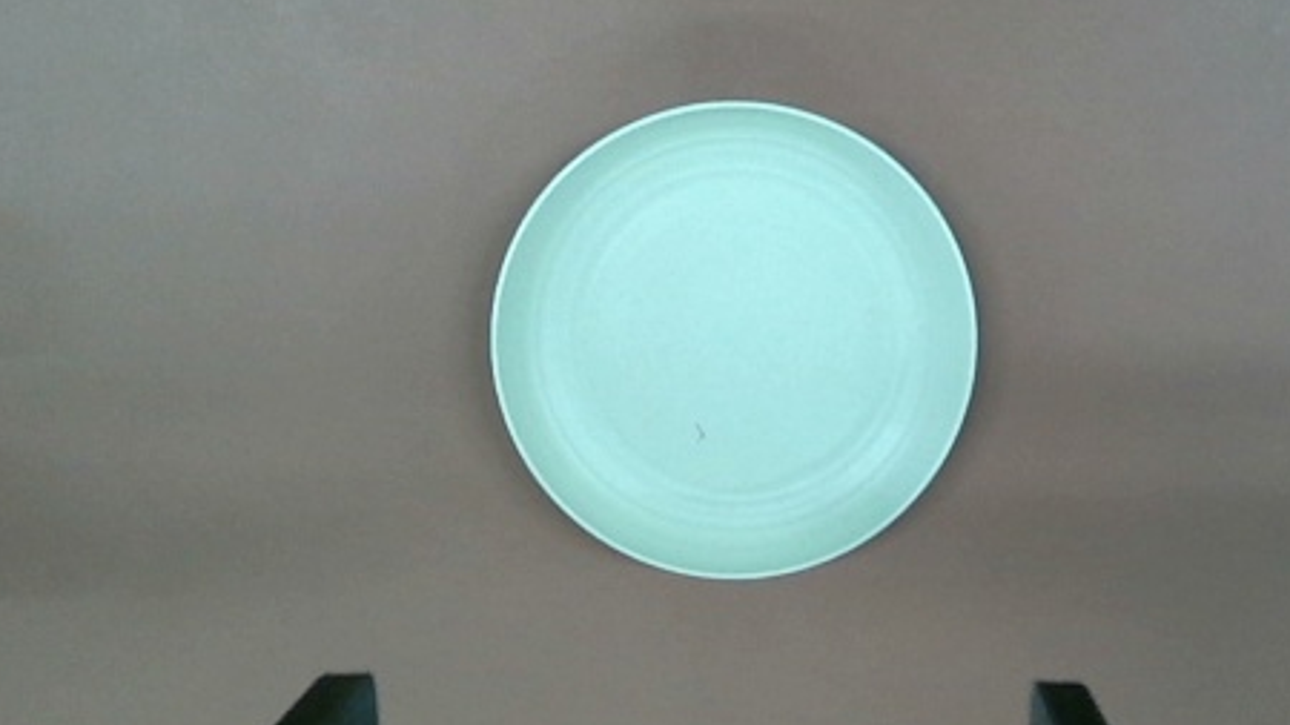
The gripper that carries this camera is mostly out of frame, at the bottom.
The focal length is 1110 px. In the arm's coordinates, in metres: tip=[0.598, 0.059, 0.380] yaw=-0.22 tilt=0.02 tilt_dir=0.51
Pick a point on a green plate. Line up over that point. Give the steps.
Green plate: at (738, 313)
Where the gripper would land: (746, 347)
Offset right in the picture ≈ -0.004 m
Offset up in the picture ≈ 0.017 m
Picture right, in the arm's axes = (cos(yaw), sin(yaw)) = (cos(-0.22), sin(-0.22)) = (0.976, -0.218)
Picture up, in the arm's axes = (-sin(yaw), cos(yaw)) = (0.218, 0.976)
Move = offset right · picture right + offset up · picture up = -0.004 · (0.976, -0.218) + 0.017 · (0.218, 0.976) = (0.000, 0.017) m
Goal = tip + move = (0.598, 0.059) + (0.000, 0.017) = (0.598, 0.076) m
Length of the move = √(0.000² + 0.017²) = 0.017 m
Lined up before the move (within 0.02 m)? 0.017 < 0.02, so yes
